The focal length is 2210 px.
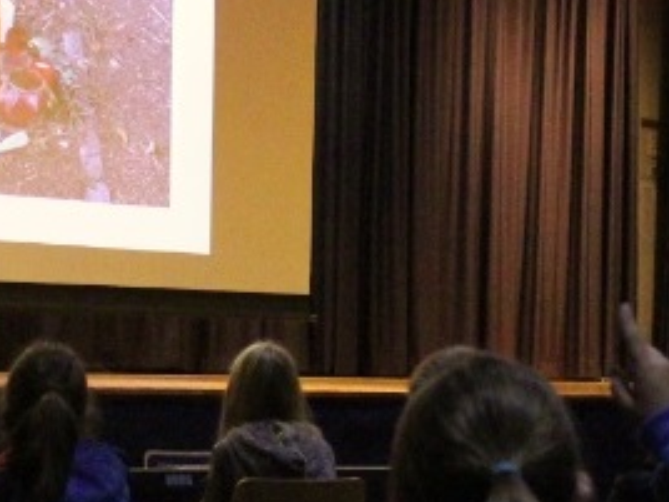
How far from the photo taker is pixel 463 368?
66.5 inches

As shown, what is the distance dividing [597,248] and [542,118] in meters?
0.72

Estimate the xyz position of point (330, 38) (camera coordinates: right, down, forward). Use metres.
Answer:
(-0.02, -0.96, 10.02)

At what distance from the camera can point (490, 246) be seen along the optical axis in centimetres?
1049

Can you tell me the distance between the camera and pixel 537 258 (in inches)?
418

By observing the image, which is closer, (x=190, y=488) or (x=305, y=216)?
(x=190, y=488)

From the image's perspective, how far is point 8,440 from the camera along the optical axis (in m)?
4.27

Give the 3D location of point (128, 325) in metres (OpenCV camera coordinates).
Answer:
(-0.89, 0.32, 9.60)

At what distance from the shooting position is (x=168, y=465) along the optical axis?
6.52 m

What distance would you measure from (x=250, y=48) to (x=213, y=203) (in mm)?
603

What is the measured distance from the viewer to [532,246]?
1061 centimetres

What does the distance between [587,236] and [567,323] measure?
44 cm

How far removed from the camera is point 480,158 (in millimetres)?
10494

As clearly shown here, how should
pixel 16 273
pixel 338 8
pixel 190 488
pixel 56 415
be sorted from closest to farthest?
pixel 56 415 → pixel 190 488 → pixel 16 273 → pixel 338 8

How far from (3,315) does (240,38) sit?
63.8 inches

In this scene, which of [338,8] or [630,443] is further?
[338,8]

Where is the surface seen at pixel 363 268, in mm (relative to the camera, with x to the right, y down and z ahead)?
(133, 81, 10258)

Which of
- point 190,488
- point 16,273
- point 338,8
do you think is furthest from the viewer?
point 338,8

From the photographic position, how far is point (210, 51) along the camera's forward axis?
8.05 meters

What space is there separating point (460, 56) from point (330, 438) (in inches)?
132

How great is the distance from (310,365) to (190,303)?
7.36 feet

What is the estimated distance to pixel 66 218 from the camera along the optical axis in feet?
25.1

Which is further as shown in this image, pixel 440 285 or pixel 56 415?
pixel 440 285
